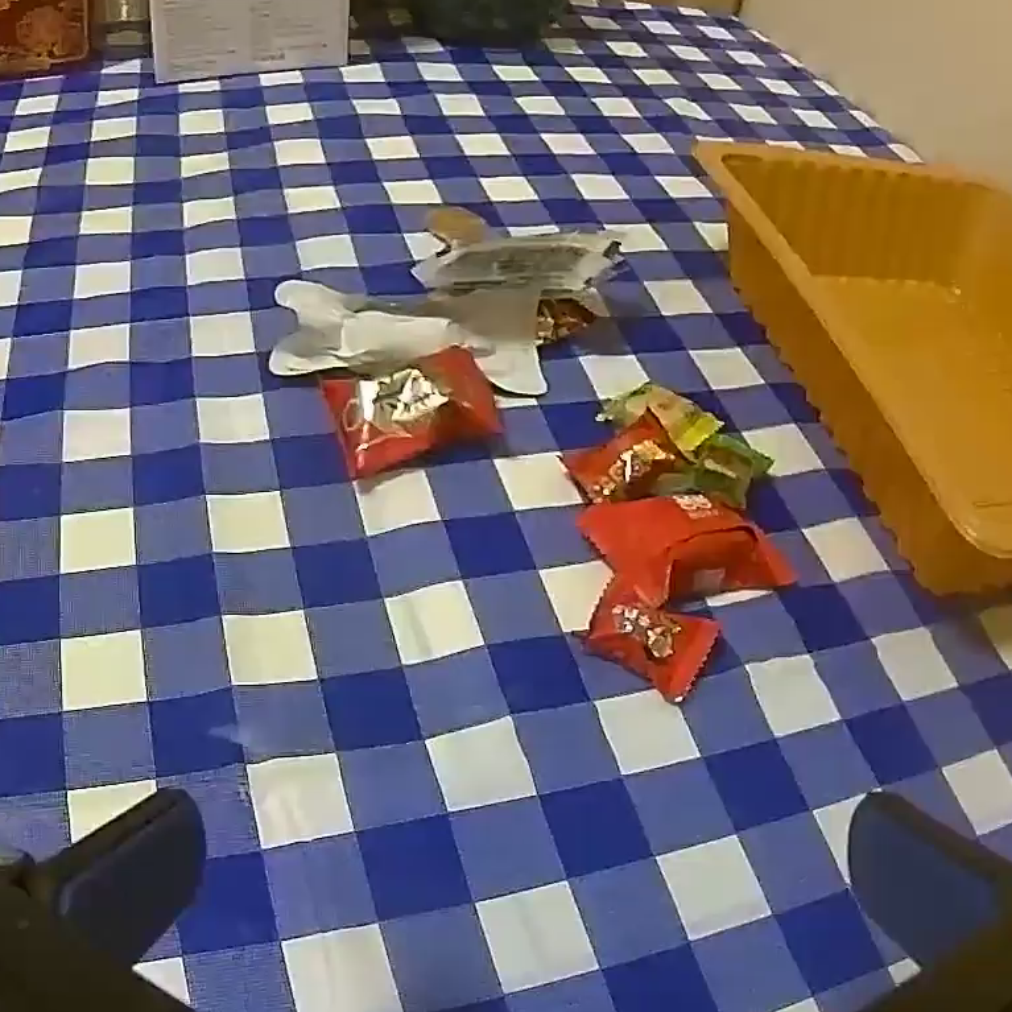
Measured across, the red snack packet at (389, 418) comes to 1.3 inches.
The real-world length of the red snack packet at (389, 418) comes to approximately 2.5 inches.
The distance between the lens and the red snack packet at (389, 418) is 14.4 inches.
